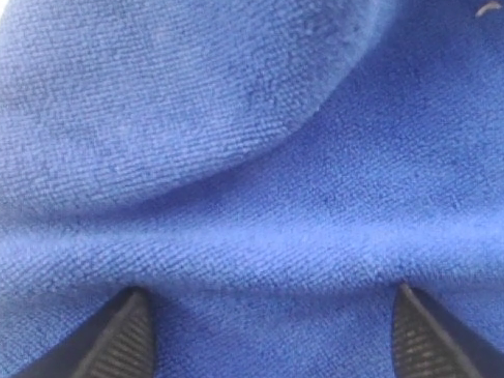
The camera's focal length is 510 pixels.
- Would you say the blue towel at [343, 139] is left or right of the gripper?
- Right.
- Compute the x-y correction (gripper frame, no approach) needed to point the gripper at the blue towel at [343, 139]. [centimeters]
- Right: 1.8 cm and up: 3.9 cm.
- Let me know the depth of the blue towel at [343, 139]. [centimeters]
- 12.6 cm.
